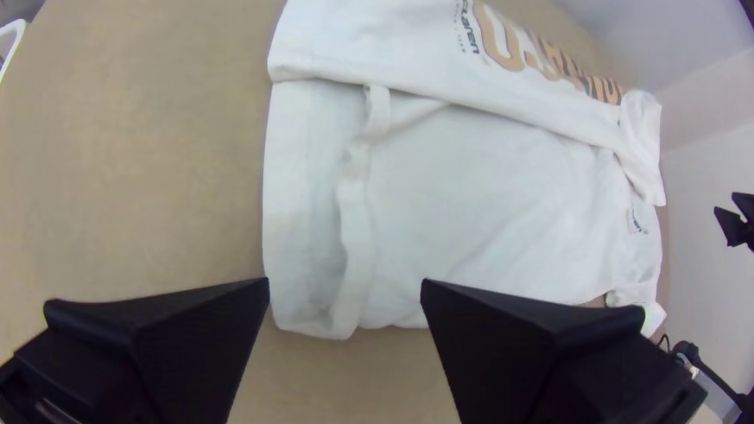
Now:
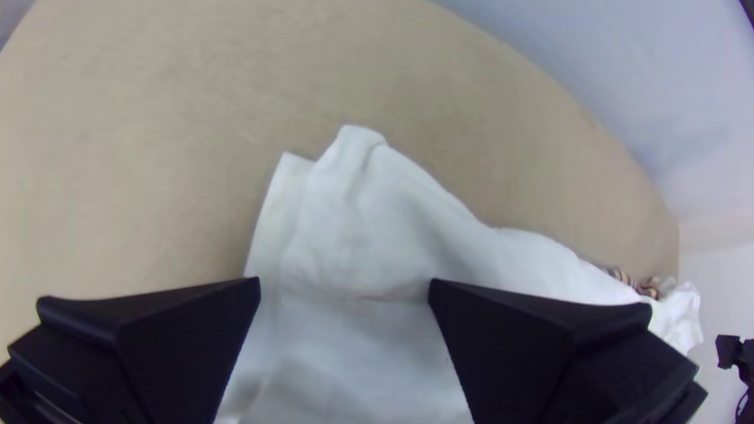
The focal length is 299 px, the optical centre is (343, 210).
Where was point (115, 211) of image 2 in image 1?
out of view
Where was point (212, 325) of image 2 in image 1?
on the gripper
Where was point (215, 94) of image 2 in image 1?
out of view
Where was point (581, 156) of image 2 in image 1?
out of view
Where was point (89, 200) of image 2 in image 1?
out of view
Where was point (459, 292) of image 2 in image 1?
on the gripper
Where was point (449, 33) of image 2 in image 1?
out of view
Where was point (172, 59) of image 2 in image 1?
out of view
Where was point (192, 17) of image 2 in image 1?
out of view
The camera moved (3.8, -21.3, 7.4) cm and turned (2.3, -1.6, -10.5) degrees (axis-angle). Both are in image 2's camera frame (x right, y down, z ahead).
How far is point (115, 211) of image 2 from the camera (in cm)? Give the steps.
Match in image 1: out of view, so can't triangulate
Estimated depth ≈ 11.9 cm
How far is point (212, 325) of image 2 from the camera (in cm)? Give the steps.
Match in image 1: it moves with the camera, so can't triangulate
Estimated depth ≈ 7.3 cm
